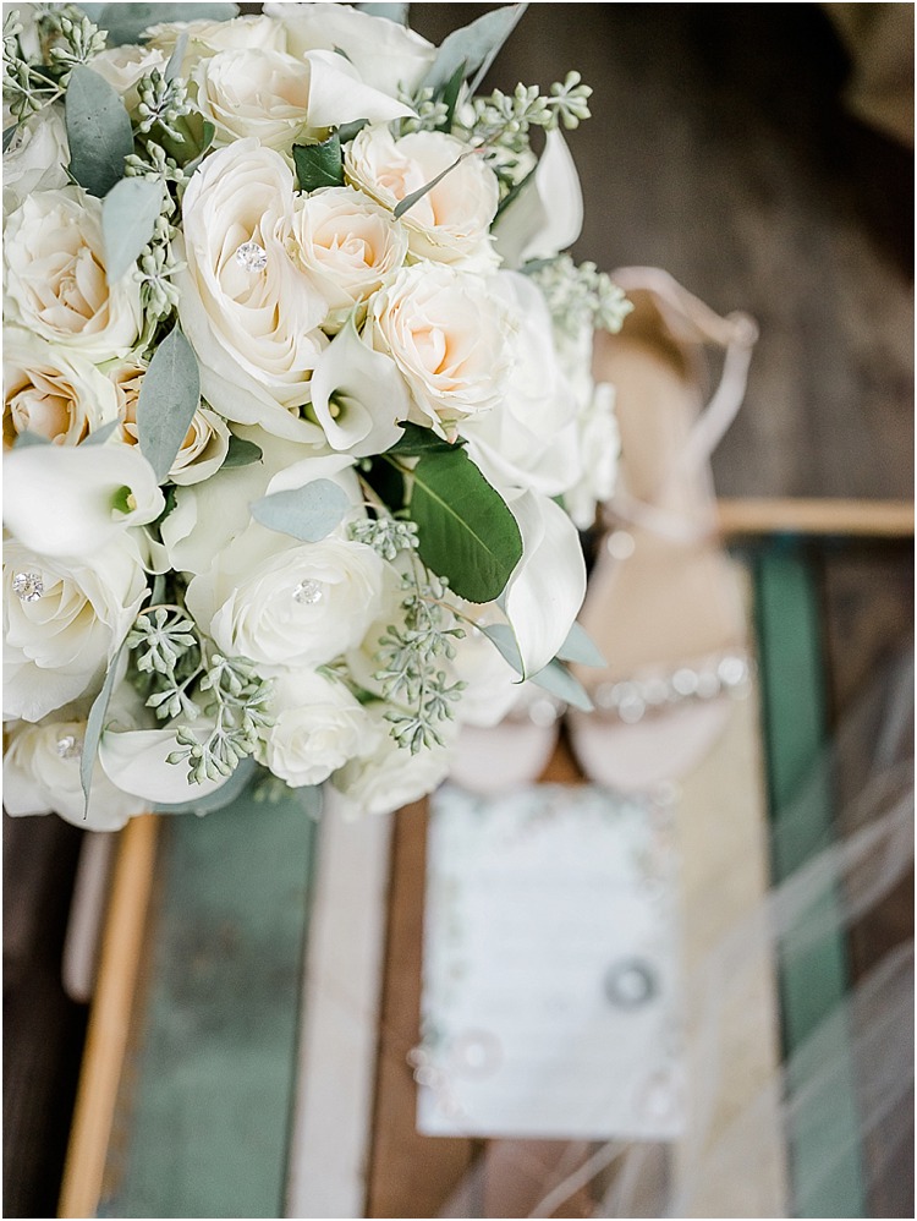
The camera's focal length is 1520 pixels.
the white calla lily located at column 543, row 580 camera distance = 42 centimetres.
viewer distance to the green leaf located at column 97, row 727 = 41 centimetres.
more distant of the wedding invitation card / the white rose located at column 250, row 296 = The wedding invitation card.
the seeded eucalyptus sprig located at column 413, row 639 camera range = 43 centimetres.
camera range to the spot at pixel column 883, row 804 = 77 centimetres.
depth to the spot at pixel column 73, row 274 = 40 centimetres.
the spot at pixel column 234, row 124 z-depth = 42 centimetres.
